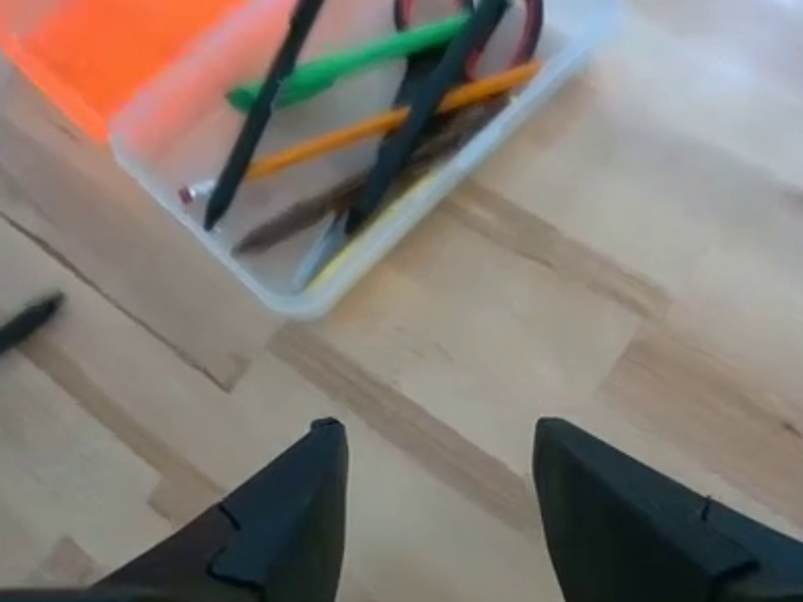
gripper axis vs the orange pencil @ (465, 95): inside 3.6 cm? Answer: no
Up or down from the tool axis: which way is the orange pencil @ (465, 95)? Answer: up
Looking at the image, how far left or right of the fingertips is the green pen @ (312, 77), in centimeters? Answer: 4.9 cm to the left
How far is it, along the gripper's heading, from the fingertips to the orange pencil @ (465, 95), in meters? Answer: 0.223 m
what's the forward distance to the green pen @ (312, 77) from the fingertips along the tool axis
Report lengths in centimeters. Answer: 24.1 cm
